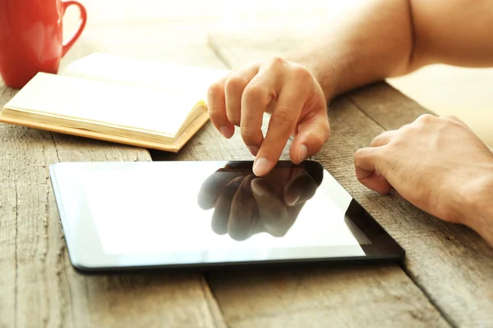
How long is it, the tablet?
24.4 cm

Between the book page at [105, 102] and the tablet, which is nearer the lens?
the tablet

